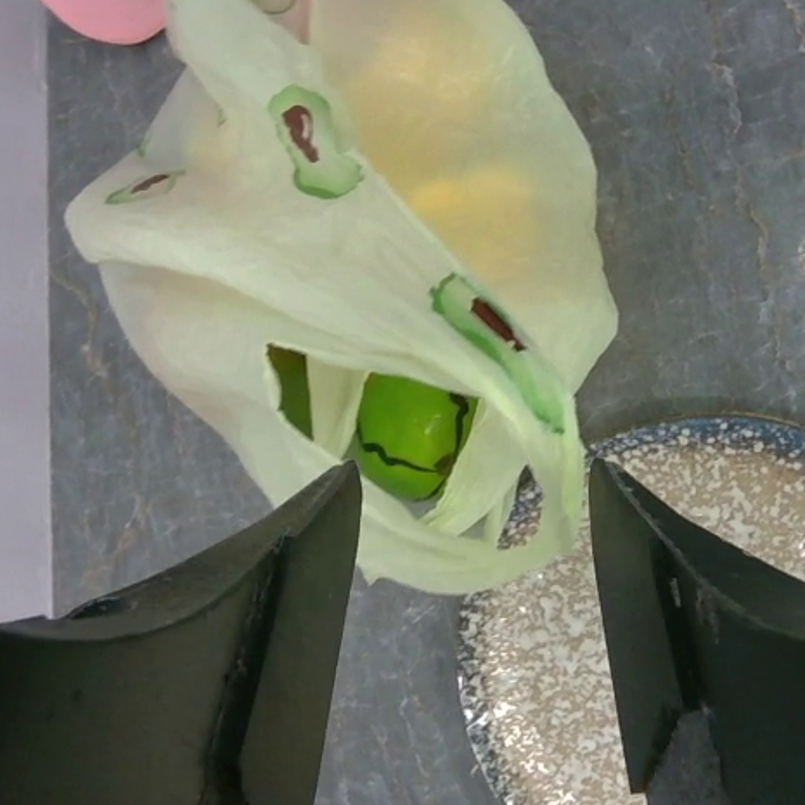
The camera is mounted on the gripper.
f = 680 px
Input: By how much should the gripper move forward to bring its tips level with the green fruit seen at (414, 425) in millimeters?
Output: 116 millimeters
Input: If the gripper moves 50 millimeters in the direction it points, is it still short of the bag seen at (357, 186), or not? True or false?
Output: true
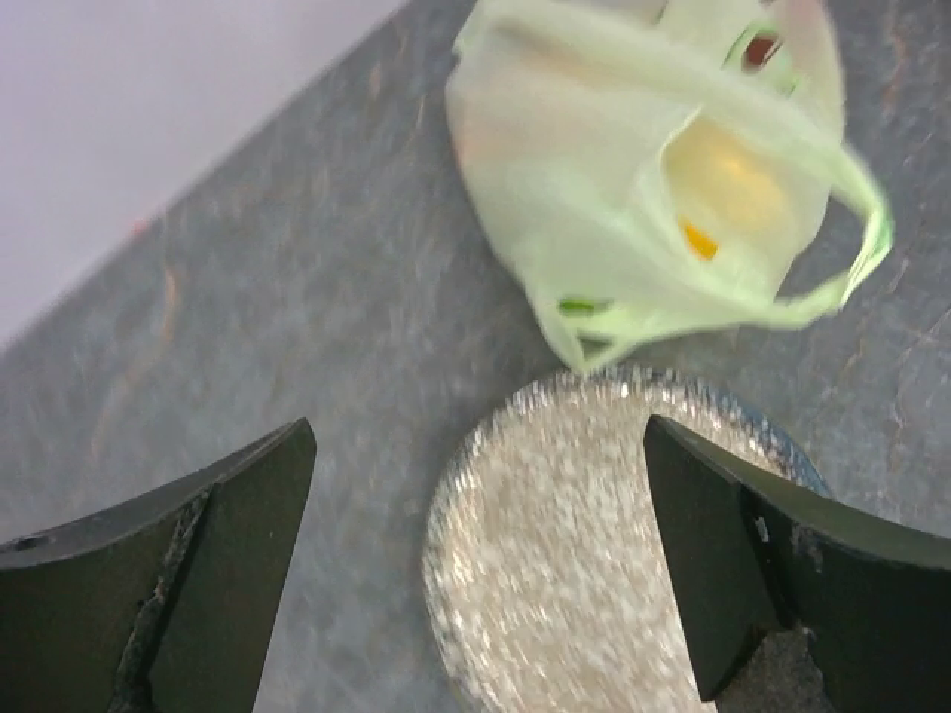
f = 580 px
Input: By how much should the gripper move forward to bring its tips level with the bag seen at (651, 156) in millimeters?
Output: 170 millimeters
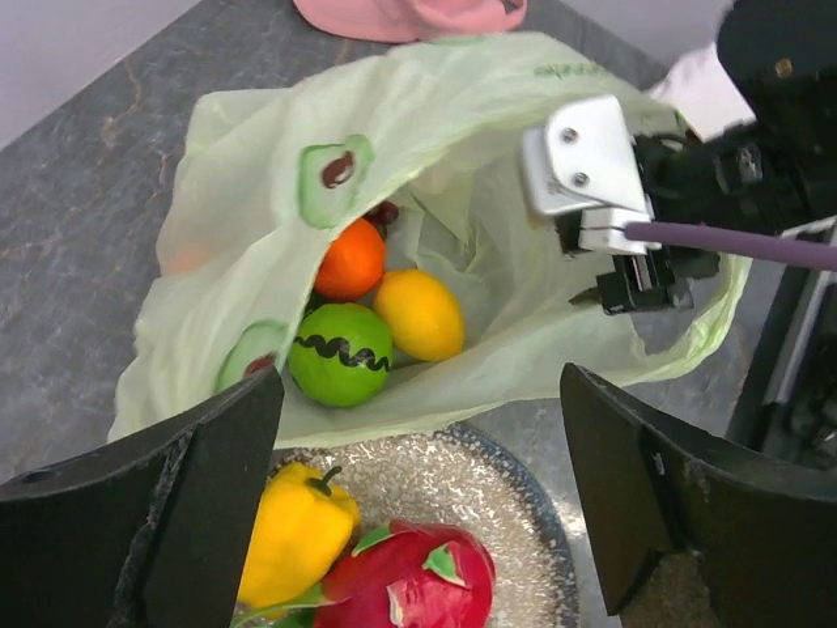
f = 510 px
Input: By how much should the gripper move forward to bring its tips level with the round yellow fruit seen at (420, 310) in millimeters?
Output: 185 millimeters
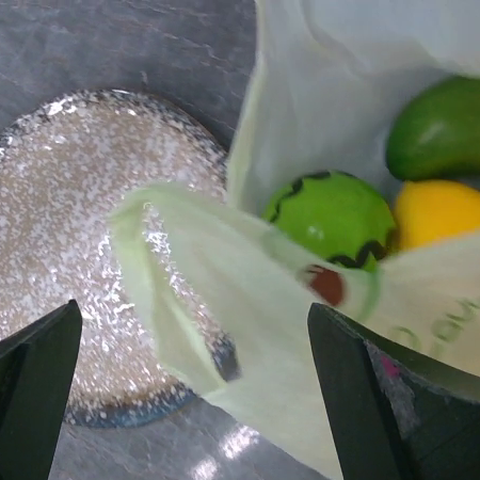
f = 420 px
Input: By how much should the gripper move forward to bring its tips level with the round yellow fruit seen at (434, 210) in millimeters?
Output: 87 millimeters
